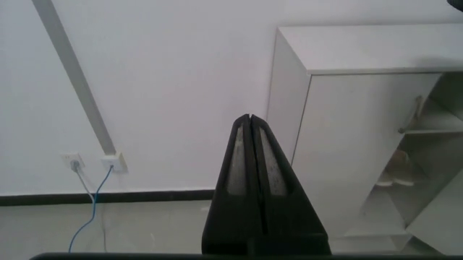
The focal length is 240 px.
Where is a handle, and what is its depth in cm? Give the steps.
Position in the image: (412, 118)
Edges: (403, 133), (422, 98)
Span in the image = √((422 − 403)² + (133 − 98)²) = 40 px
Actual span ≈ 8.0 cm
Depth = focal length × actual span / span in the image = 240 × 8.0 / 40 = 48.0 cm
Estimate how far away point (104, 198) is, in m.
0.999
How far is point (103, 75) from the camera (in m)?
0.651
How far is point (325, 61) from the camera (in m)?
0.414
